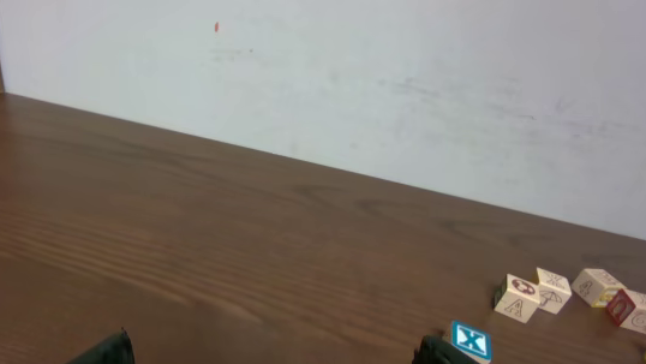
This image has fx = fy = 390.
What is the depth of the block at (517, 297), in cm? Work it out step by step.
Physical size ~ 3.8 cm
Edges: (510, 316), (525, 280)
Size in pixels = sqrt((525 - 510)**2 + (316 - 280)**2) = 39 px
Depth = focal length * physical size / size in pixels = 390 * 3.8 / 39 = 38.0 cm
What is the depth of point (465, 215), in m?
0.55
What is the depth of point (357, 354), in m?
0.31
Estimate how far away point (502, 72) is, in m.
0.51
